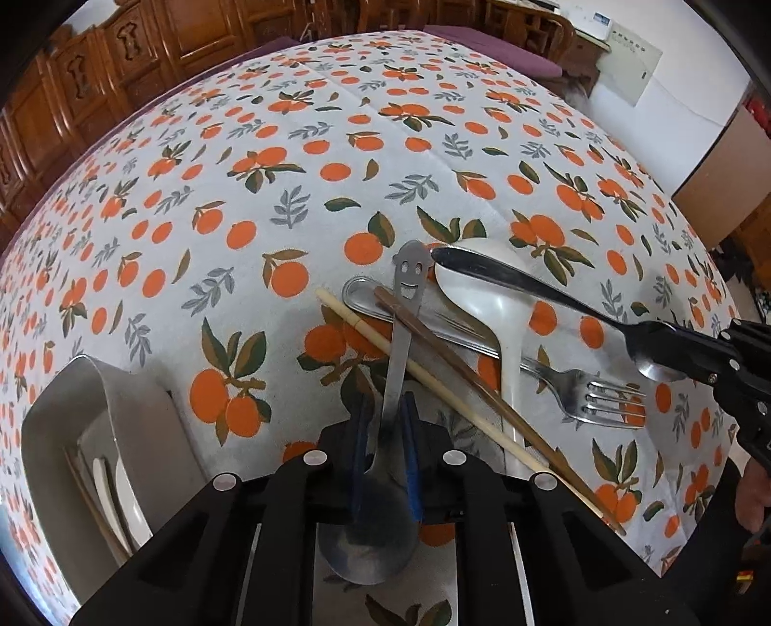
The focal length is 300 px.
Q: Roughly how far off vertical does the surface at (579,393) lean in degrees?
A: 89
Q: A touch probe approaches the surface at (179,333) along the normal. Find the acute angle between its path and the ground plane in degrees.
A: 90
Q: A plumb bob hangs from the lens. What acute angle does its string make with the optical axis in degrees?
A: 23
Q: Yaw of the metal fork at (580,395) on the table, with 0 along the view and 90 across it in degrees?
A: 76
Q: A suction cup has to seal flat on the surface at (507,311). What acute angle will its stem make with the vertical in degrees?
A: 7
